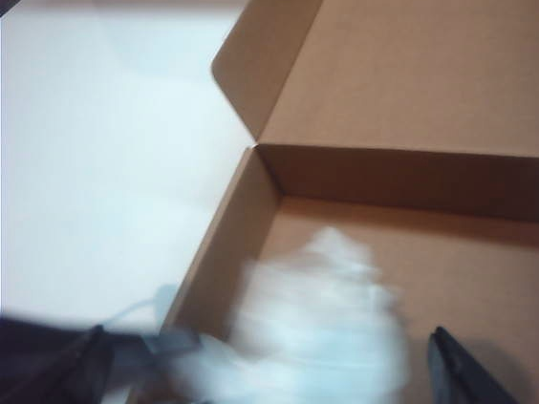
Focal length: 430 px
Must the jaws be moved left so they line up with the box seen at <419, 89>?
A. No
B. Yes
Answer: A
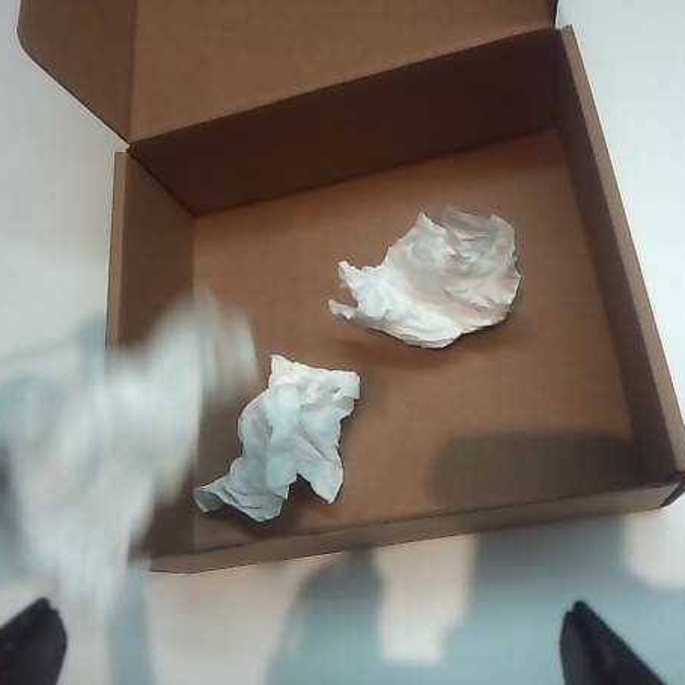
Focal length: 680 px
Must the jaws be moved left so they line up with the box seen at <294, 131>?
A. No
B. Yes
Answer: B
